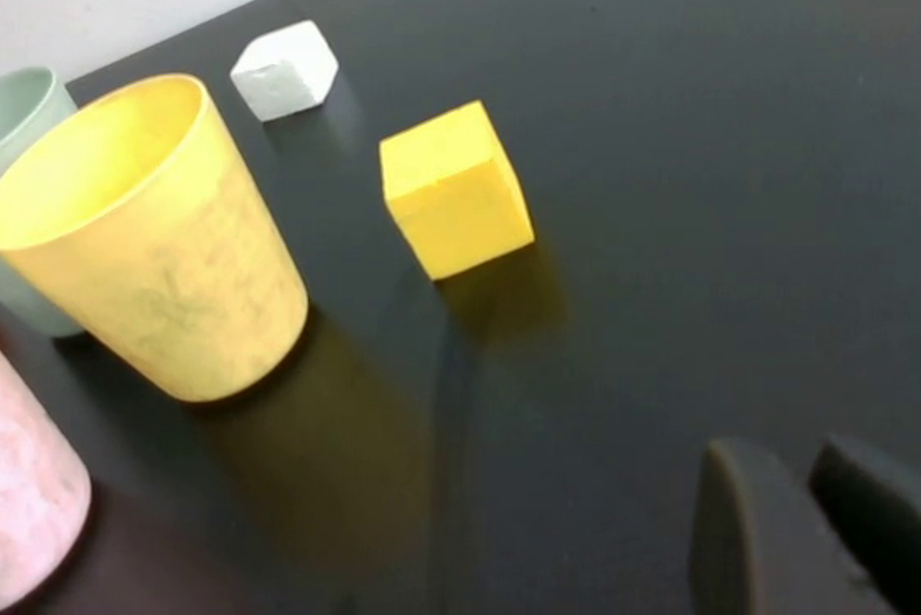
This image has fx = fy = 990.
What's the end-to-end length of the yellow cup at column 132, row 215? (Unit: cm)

10.9 cm.

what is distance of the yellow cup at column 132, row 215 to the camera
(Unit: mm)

281 mm.

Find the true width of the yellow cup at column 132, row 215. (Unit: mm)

68 mm.

